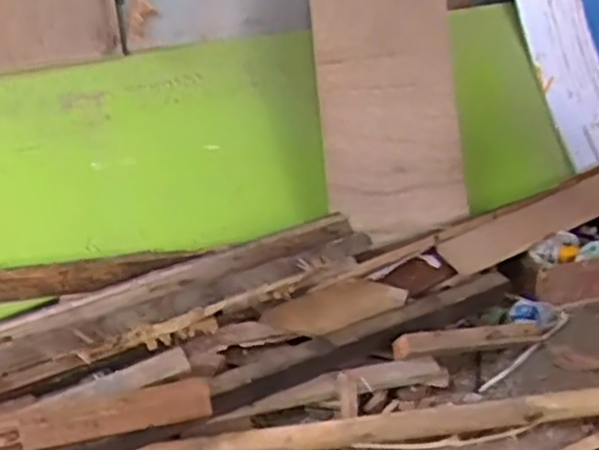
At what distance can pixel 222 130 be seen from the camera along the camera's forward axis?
1571 mm

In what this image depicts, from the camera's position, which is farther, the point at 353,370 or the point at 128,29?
the point at 128,29

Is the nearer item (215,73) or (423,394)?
(423,394)

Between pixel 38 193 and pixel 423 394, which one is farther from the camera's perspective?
pixel 38 193

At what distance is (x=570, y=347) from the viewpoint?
1.48 meters

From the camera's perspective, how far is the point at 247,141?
1.57 metres

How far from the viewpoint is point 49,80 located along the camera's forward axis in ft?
4.86

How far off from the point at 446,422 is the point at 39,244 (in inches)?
34.65

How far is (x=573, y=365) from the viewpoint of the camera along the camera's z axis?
1446 mm

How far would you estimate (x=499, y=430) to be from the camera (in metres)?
1.26

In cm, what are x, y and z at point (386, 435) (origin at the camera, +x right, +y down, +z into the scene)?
(14.1, 34.3, 121.9)

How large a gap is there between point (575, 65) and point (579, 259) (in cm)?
42.2

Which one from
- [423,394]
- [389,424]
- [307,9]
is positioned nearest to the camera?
[389,424]

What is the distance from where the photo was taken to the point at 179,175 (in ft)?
5.25

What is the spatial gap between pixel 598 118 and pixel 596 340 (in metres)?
0.55

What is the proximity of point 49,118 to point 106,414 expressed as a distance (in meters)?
0.68

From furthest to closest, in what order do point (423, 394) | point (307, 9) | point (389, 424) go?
point (307, 9) > point (423, 394) > point (389, 424)

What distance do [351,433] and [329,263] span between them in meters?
0.34

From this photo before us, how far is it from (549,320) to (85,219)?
1.00 metres

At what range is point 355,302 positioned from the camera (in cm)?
149.2

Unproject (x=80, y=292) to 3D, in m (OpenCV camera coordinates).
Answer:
(-0.417, 0.128, 1.378)

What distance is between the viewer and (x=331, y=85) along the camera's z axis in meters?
1.52

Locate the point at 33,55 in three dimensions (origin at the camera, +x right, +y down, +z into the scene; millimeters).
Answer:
(-553, -351, 1488)
